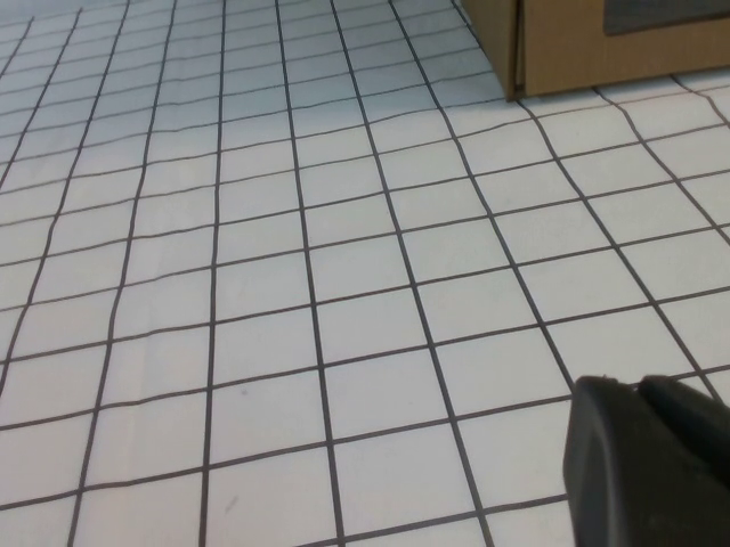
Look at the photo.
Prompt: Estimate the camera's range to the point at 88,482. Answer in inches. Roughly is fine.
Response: The camera is 11 inches from the point at 88,482.

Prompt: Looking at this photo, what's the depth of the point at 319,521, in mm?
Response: I'd say 247 millimeters.

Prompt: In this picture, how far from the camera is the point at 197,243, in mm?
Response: The point at 197,243 sits about 379 millimeters away.

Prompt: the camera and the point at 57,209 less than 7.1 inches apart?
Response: No.

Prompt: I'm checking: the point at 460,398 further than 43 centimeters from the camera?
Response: No.

